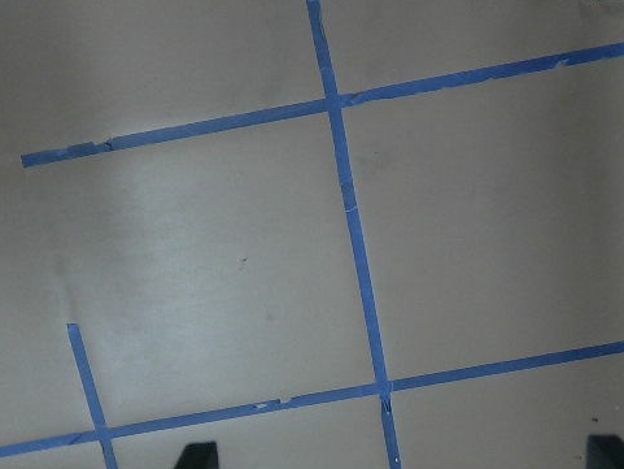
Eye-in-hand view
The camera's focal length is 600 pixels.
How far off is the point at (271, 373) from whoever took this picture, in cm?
51.5 centimeters
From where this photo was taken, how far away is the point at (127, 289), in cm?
50.9 centimeters
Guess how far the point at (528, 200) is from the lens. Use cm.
47.2 centimeters
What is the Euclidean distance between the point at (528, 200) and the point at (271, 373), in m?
0.256 meters
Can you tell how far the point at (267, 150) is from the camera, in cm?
47.9 centimeters
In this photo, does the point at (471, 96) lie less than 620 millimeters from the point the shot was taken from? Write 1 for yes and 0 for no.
1
